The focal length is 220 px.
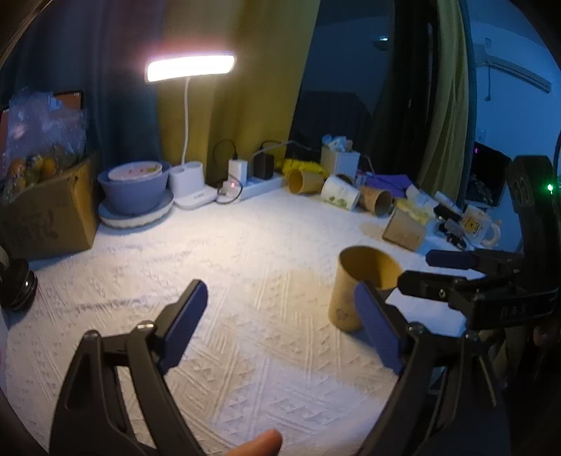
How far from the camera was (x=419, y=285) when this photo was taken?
0.121 meters

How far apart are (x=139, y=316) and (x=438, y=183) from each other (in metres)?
1.370

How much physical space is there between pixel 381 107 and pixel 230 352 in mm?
1291

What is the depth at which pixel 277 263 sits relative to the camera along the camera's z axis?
1.051ft

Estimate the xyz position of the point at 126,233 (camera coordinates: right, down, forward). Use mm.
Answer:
(-278, 11, 318)

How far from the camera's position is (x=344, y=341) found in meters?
0.211

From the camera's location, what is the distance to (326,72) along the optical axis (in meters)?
0.706

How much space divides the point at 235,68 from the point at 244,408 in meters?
0.611

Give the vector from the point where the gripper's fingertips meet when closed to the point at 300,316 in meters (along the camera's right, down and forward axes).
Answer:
(0.025, 0.070, 0.108)

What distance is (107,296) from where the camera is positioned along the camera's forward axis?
0.199 m

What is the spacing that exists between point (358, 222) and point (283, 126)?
33.1 cm

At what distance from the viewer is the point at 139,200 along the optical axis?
0.339 meters

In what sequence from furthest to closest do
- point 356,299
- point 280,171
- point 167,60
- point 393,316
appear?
point 280,171 > point 167,60 > point 356,299 > point 393,316

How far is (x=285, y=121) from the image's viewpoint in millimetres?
546

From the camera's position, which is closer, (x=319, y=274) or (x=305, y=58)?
(x=319, y=274)

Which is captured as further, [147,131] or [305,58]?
[305,58]

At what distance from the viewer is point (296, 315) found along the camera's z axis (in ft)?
0.788

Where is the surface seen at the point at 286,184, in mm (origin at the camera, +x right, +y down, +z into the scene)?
(20, -124, 612)

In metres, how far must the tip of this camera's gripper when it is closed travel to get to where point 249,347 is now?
0.113

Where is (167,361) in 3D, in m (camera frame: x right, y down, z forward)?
(-0.043, 0.051, 0.063)

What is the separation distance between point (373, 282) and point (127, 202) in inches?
16.70

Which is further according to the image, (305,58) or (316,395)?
(305,58)

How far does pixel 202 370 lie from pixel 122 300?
13.7 cm

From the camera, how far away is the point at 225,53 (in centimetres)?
25.9

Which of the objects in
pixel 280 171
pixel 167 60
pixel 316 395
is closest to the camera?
pixel 316 395

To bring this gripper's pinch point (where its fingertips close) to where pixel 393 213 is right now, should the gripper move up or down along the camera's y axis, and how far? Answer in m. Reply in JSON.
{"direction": "up", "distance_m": 0.061}

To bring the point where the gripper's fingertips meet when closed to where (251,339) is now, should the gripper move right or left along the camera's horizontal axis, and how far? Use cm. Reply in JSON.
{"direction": "left", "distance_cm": 2.9}
